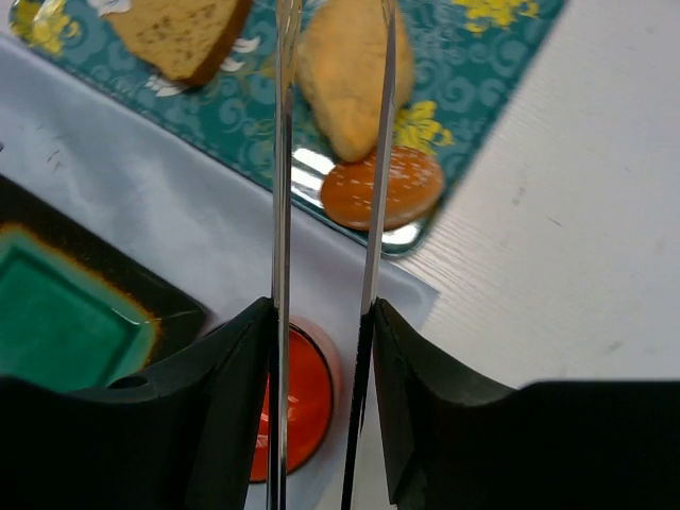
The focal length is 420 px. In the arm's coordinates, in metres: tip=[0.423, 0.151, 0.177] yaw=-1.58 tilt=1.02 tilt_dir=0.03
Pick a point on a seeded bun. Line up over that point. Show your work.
Seeded bun: at (417, 175)
Going straight down, the gripper lands at: (344, 311)
Gap right in the image ~ 0.047 m
Gap up in the image ~ 0.084 m
Image right, in the arm's axes = (cos(yaw), sin(yaw)) = (cos(-1.58), sin(-1.58)) = (-0.009, -1.000)
Image up, in the arm's axes = (-sin(yaw), cos(yaw)) = (1.000, -0.009)
Move = gap right * image right + gap up * image up = 0.047 * (-0.009, -1.000) + 0.084 * (1.000, -0.009) = (0.084, -0.048) m
Goal = tip + move = (0.423, 0.151) + (0.084, -0.048) = (0.507, 0.103) m
Length of the move = sqrt(0.084**2 + (-0.048)**2) = 0.097 m
Already lined up (within 0.02 m)? 0.097 >= 0.02, so no
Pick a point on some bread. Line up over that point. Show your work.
Bread: at (343, 43)
Going straight down, the gripper lands at: (344, 311)
Gap right in the image ~ 0.001 m
Gap up in the image ~ 0.170 m
Image right, in the arm's axes = (cos(yaw), sin(yaw)) = (cos(-1.58), sin(-1.58)) = (-0.009, -1.000)
Image up, in the arm's axes = (-sin(yaw), cos(yaw)) = (1.000, -0.009)
Move = gap right * image right + gap up * image up = 0.001 * (-0.009, -1.000) + 0.170 * (1.000, -0.009) = (0.170, -0.003) m
Goal = tip + move = (0.423, 0.151) + (0.170, -0.003) = (0.593, 0.148) m
Length of the move = sqrt(0.170**2 + (-0.003)**2) = 0.170 m
Already lined up (within 0.02 m)? 0.170 >= 0.02, so no
